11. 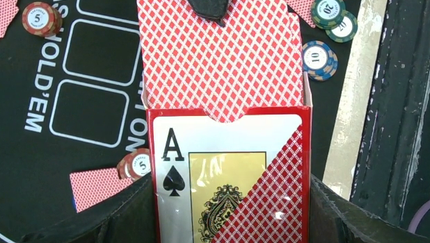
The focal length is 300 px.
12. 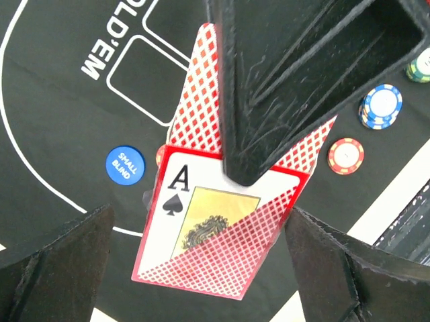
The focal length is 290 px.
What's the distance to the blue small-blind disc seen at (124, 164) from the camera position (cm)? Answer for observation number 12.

Maybe 35.2 cm.

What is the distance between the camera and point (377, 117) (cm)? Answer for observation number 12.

It's about 31.8 cm away.

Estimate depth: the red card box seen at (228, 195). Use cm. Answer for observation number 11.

I'd say 11.7 cm.

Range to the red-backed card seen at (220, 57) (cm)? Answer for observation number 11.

About 11.9 cm from the camera.

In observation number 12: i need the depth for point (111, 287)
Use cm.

38.5 cm, roughly.

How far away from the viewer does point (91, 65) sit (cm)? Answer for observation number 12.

It's roughly 33.8 cm from the lens.

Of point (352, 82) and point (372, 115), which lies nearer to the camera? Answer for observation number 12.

The closer one is point (352, 82).

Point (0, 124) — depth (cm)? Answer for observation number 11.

Around 41.1 cm.

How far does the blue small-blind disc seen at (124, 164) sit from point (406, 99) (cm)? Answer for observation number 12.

Best guess: 33.8 cm.

